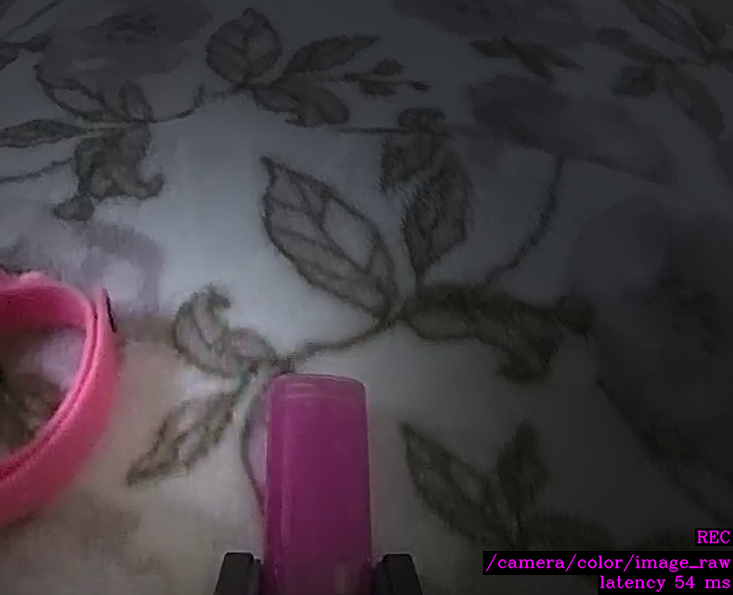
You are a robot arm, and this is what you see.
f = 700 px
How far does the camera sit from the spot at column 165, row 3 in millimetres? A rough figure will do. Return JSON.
{"result_mm": 245}
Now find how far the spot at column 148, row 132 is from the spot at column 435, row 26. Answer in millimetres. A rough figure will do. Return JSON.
{"result_mm": 111}
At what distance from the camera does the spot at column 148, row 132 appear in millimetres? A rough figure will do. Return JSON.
{"result_mm": 193}
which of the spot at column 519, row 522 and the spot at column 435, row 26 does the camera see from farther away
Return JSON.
{"result": "spot at column 435, row 26"}
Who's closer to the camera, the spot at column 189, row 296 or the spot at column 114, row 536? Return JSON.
{"result": "spot at column 114, row 536"}
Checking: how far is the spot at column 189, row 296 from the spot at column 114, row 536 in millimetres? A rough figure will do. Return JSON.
{"result_mm": 59}
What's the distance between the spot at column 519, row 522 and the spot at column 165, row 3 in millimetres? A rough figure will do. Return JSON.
{"result_mm": 223}
